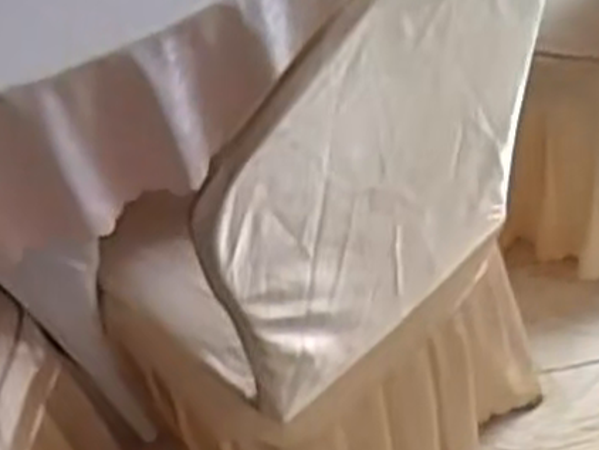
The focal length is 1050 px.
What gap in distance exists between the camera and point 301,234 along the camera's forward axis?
95.7 centimetres

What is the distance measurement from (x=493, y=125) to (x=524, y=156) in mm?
783

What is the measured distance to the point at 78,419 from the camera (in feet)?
5.091

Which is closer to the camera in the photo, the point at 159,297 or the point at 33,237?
the point at 33,237

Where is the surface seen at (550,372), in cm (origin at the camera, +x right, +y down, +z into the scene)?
(43.4, 25.6, 179.4)

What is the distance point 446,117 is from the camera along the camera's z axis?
1020mm

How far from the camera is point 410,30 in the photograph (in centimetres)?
87.6

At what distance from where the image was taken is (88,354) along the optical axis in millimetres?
1541

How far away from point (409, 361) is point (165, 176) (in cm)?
38.7

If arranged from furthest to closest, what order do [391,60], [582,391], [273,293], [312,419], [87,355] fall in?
[582,391] → [87,355] → [312,419] → [273,293] → [391,60]

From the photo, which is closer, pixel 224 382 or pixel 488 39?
pixel 488 39

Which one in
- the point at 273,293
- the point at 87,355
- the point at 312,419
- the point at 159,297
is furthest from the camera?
the point at 87,355

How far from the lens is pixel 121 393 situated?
1654 mm

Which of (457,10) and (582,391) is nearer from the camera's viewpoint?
(457,10)

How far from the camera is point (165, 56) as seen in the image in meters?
1.230

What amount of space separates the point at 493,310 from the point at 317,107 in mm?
763

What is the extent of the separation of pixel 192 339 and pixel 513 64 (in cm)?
54.8

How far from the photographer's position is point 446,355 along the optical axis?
138.4cm

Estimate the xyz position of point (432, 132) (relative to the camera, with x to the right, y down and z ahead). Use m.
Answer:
(0.129, -0.089, 1.017)

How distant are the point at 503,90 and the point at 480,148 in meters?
0.073

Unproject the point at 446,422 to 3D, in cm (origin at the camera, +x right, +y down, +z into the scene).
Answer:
(21.8, 29.3, 154.7)

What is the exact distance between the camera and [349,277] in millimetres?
1085

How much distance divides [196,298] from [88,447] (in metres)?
0.366
